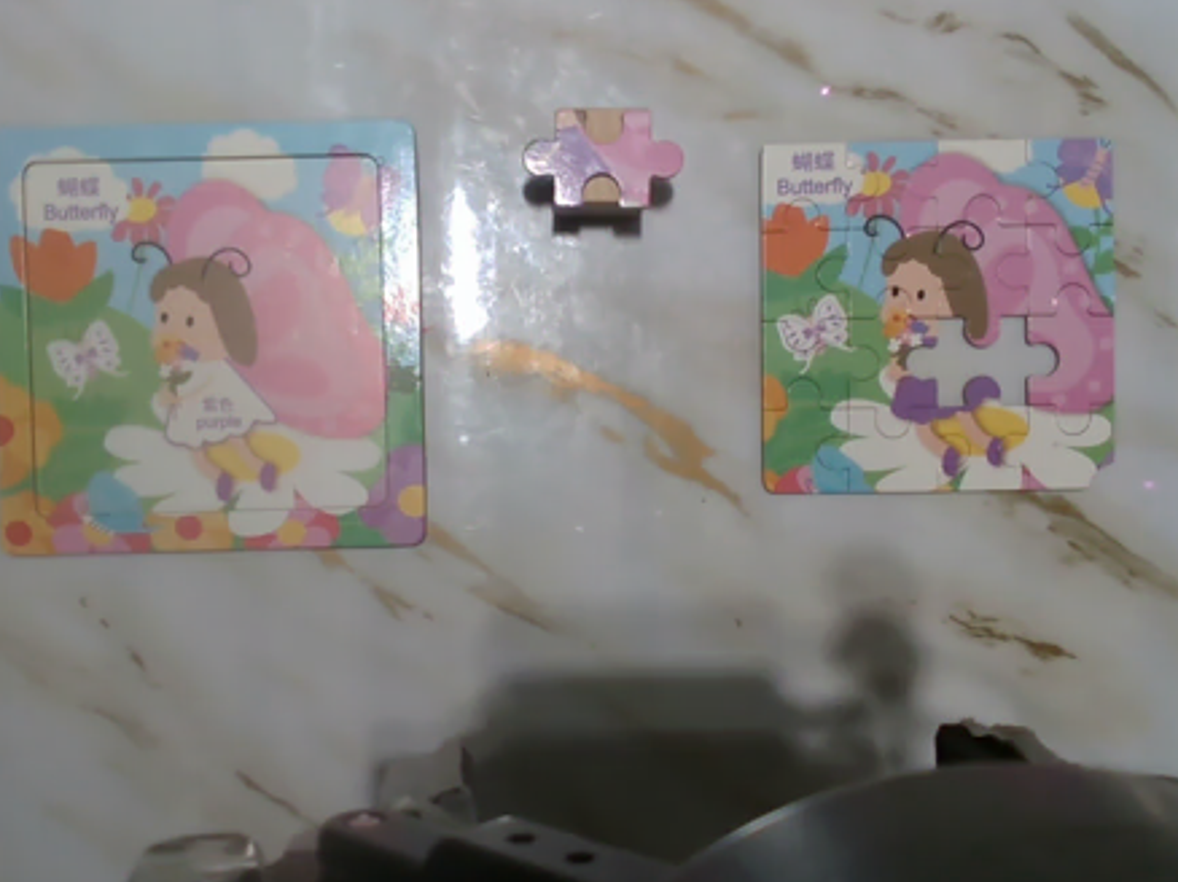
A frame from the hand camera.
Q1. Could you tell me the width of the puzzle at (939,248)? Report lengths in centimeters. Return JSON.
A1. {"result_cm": 12.0}

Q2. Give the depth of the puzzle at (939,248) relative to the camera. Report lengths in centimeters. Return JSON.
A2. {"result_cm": 42.2}

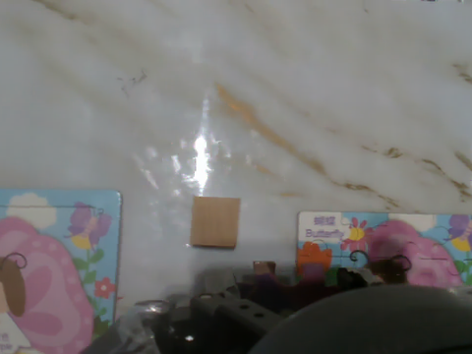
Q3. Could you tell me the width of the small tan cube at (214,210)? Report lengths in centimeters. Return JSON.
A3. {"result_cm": 2.9}

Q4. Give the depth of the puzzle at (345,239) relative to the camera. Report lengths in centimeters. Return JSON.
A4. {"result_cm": 29.9}

